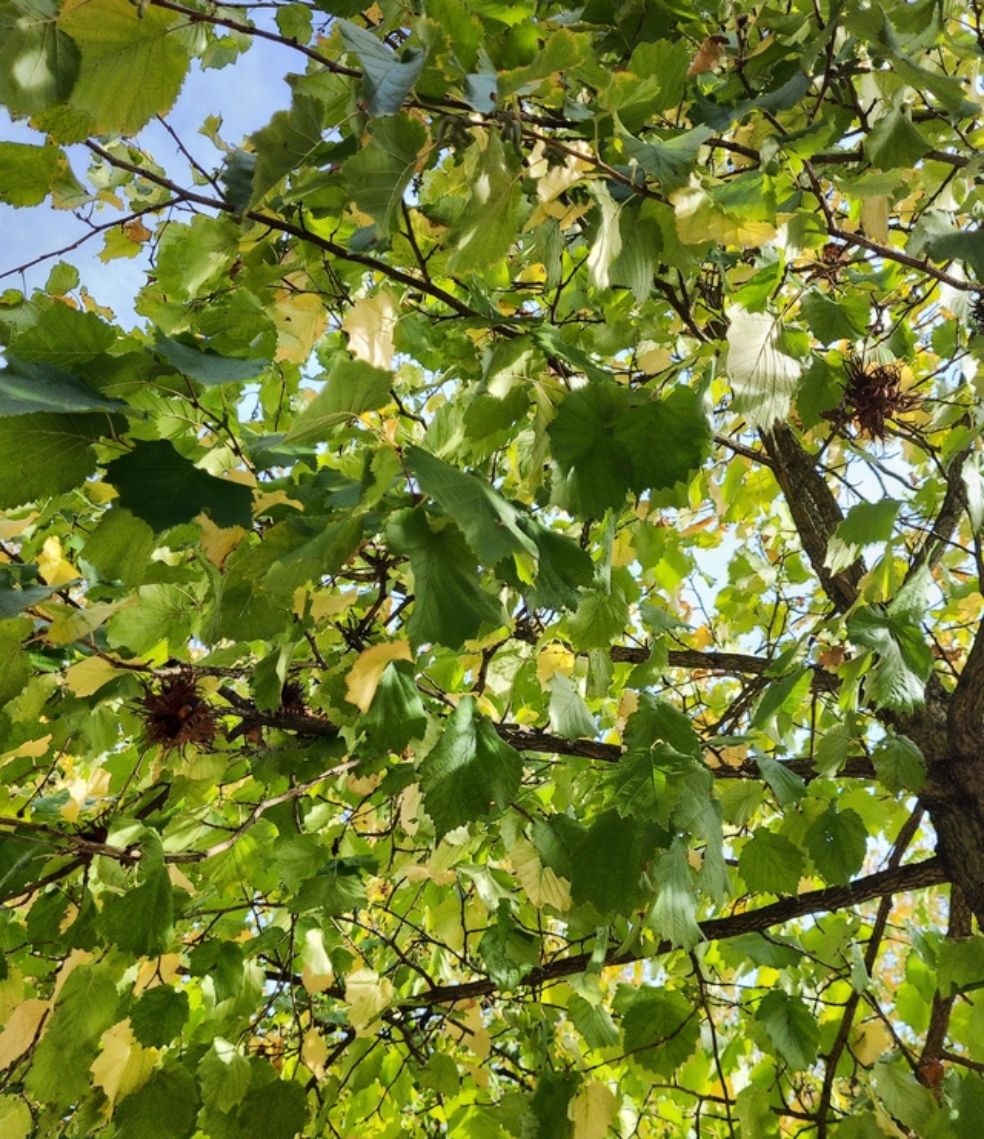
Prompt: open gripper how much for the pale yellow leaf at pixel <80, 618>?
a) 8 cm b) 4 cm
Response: a)

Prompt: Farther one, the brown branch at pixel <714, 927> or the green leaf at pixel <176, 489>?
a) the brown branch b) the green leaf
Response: a)

